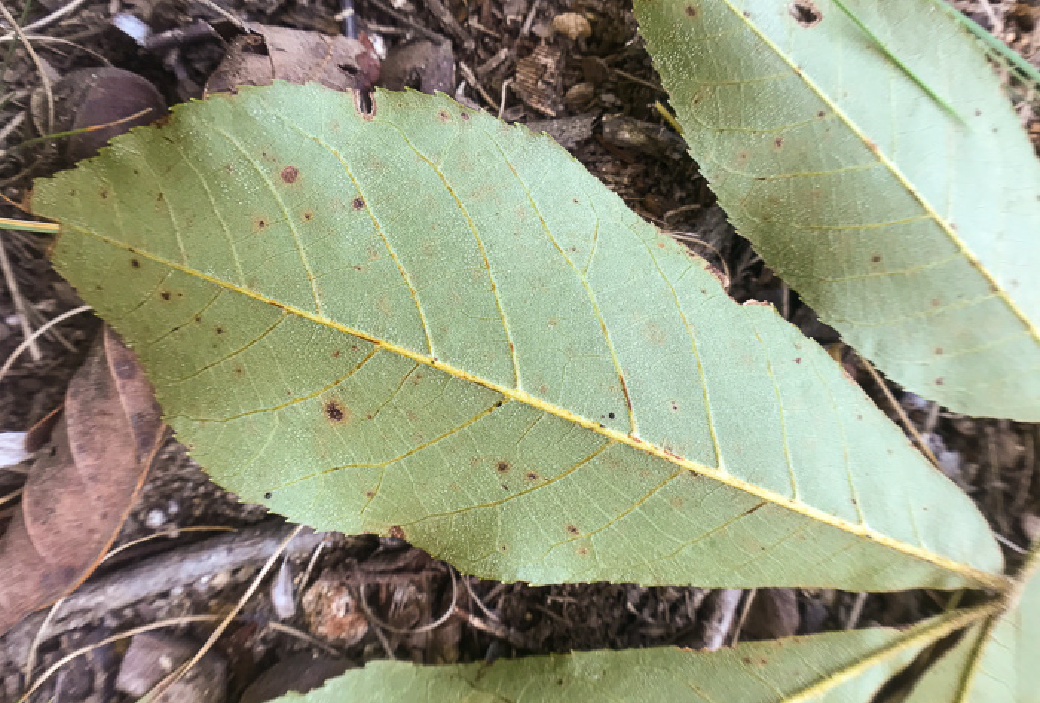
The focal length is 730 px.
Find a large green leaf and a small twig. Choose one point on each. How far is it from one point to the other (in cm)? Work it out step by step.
Large green leaf: pixel (486, 352), depth ≈ 8.6 cm
Small twig: pixel (223, 621), depth ≈ 10.9 cm
Difference across the image ≈ 5.7 cm
Depth difference = 10.9 − 8.6 = 2.3 cm
Total distance = √(difference across the image² + depth difference²) = √(5.7² + 2.3²) = 6.1 cm
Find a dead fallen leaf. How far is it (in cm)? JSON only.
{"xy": [296, 60], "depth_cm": 9.9}
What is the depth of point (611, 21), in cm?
11.0
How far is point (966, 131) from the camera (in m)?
0.097
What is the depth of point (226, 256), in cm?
8.3
